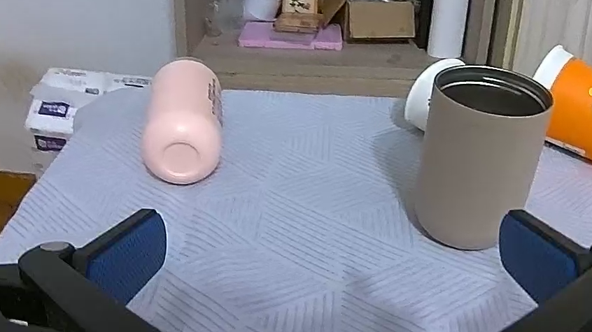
Does nudging the pink bottle near (182, 135) on its right side, as the camera sees it, move it closer or farther, relative to the taupe metal cup?
farther
A person faces the camera. To push the taupe metal cup toward the pink bottle near (182, 135), which way should they slide it, their right or left?
right
